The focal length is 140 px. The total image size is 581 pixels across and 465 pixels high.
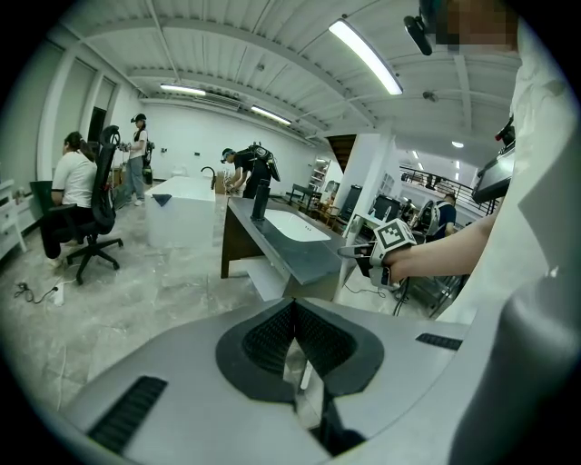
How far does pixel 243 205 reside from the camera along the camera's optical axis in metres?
0.779

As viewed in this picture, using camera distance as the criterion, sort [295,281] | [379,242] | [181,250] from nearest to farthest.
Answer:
[379,242]
[295,281]
[181,250]

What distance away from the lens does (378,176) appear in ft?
7.800

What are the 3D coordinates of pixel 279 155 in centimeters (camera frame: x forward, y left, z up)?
(469.0, 45.3, 279.8)

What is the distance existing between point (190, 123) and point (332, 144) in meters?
4.571

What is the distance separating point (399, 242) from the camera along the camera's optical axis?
25.5 centimetres

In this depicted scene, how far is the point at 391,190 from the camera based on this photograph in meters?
4.170

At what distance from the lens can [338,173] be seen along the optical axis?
5.054 metres

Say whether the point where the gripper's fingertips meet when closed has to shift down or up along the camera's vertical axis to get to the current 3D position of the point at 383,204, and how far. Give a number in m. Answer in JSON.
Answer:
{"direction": "up", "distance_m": 0.595}

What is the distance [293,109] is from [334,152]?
208.8cm

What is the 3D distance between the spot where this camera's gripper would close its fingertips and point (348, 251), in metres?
0.304

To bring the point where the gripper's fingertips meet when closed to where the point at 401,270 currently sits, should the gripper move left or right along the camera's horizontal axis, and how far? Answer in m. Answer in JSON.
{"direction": "right", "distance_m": 0.237}

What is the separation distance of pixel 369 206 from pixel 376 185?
0.452 m

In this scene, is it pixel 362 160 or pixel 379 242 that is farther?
pixel 362 160

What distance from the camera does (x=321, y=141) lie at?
15.083ft

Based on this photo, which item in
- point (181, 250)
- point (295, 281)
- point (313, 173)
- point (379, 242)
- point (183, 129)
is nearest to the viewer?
point (379, 242)

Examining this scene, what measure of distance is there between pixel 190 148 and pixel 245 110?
2.075 m

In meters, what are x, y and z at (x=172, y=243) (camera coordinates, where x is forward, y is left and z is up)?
(1.200, 1.279, -0.133)

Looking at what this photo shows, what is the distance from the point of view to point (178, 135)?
9.445 ft

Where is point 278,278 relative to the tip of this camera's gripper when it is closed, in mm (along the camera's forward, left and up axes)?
(952, 113, -322)

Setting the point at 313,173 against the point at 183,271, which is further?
the point at 313,173

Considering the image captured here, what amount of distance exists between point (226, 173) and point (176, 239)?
306.8 cm

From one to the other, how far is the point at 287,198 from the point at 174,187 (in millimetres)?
3936

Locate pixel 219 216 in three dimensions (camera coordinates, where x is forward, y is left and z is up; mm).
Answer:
(2333, 1316, 271)

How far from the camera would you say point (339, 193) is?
3.357 meters

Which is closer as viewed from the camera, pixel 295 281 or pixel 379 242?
pixel 379 242

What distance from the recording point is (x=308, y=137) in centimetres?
424.9
